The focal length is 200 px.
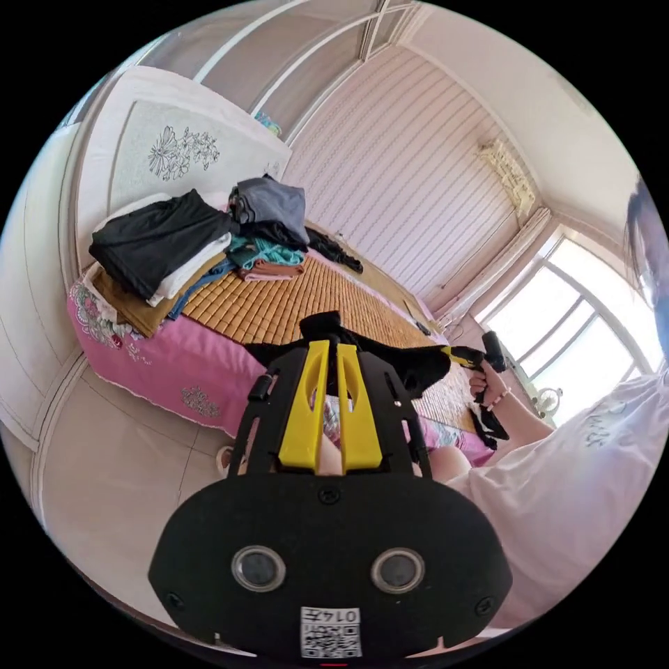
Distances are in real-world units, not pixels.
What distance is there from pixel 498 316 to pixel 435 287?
3.481 ft

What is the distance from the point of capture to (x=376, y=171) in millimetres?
1709

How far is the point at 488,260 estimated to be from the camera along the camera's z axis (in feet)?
7.634

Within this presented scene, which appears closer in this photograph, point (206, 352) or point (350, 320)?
point (206, 352)

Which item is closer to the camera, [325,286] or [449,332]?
[325,286]

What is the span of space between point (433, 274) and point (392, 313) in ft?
5.391

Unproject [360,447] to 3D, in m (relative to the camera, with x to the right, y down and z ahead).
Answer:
(0.009, 0.038, 0.065)

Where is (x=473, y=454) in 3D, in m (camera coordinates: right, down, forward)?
(0.920, 0.758, 0.996)

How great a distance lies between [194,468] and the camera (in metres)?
0.588

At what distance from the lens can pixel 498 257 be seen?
7.197 ft

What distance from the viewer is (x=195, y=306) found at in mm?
463

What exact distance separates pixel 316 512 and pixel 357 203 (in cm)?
256.4

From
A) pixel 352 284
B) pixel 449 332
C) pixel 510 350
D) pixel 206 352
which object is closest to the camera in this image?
pixel 206 352

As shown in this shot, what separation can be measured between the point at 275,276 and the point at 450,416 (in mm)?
1144

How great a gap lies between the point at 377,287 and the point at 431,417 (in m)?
1.225

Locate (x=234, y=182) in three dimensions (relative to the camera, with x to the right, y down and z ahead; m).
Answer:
(-0.676, -1.046, 0.940)

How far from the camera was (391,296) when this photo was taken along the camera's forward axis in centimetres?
182.3

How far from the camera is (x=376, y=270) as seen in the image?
219.9 centimetres

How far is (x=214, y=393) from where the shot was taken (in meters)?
0.438

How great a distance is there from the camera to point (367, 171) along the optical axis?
1.721 m

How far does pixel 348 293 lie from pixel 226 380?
0.915 m

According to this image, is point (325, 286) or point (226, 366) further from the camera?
point (325, 286)

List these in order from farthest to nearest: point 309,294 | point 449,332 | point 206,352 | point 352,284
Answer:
point 449,332 > point 352,284 > point 309,294 > point 206,352
